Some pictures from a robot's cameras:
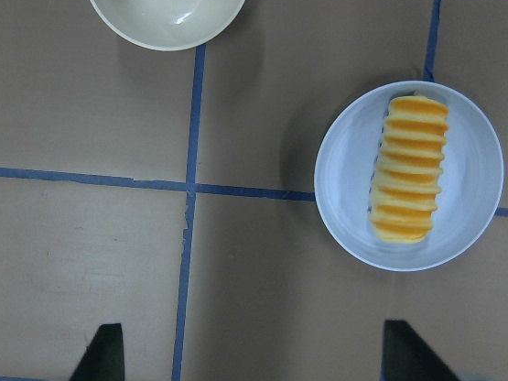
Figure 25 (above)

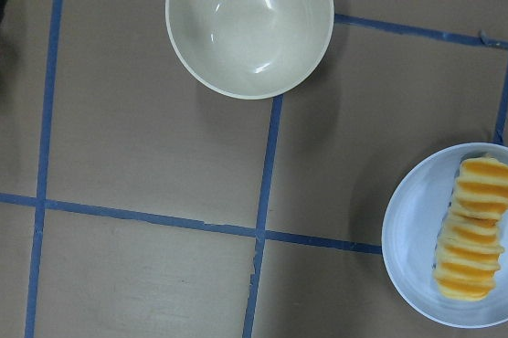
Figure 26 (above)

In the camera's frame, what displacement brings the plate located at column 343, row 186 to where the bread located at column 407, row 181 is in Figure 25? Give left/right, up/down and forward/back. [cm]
5.1 cm to the right, 0.6 cm up, 4.3 cm back
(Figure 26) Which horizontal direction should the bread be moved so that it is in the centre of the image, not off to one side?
left
